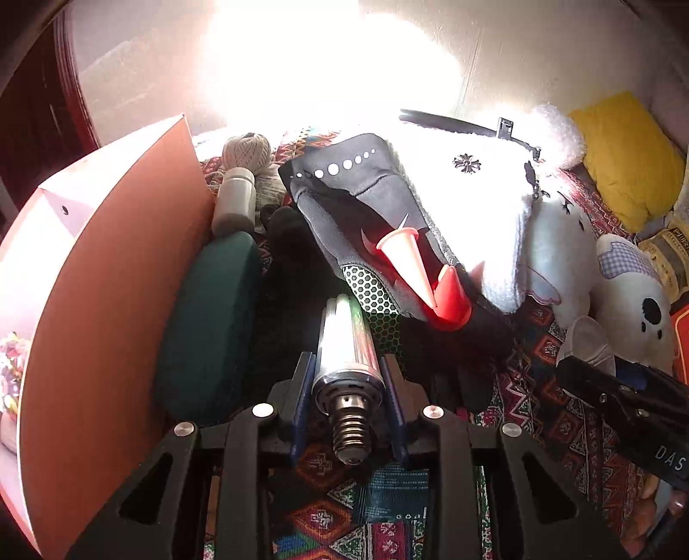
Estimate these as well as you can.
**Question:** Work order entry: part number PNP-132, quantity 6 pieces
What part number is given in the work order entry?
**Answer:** The part number given is PNP-132.

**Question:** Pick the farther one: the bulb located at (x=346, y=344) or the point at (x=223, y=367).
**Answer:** The point at (x=223, y=367).

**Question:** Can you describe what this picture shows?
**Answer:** A black gripper holds a metallic item with a screw base above a patterned cloth strewn with soft toys, yarn, a dark green case, red cone shapes and a large pinkish-orange box.

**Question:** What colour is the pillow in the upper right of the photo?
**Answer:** The pillow is yellow.

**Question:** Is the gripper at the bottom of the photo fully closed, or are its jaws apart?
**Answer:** Jaws apart, around an object

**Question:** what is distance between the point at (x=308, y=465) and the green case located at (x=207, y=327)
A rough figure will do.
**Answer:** 11cm.

